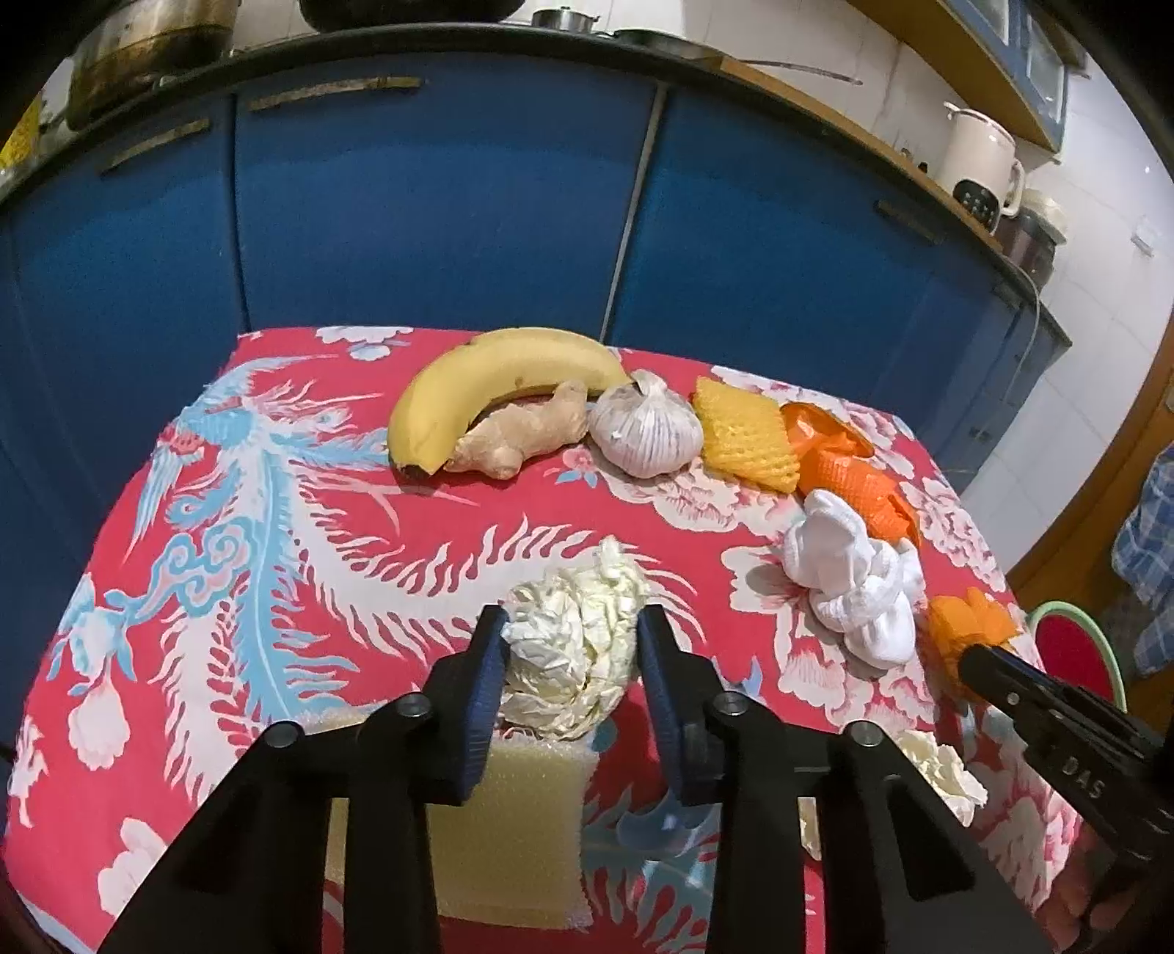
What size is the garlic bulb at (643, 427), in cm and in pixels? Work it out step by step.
Physical size ~ 4.8 cm
Edge pixels: (616, 387), (674, 470)
Apparent size = sqrt((674 - 616)**2 + (470 - 387)**2) = 101 px
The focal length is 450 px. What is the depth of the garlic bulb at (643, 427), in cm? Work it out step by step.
Depth = focal length * physical size / apparent size = 450 * 4.8 / 101 = 21.4 cm
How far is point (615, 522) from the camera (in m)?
0.195
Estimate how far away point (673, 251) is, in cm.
40.0
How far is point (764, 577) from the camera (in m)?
0.186
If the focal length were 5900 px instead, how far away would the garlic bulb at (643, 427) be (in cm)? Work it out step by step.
Depth = focal length * physical size / apparent size = 5900 * 4.8 / 101 = 280.4 cm
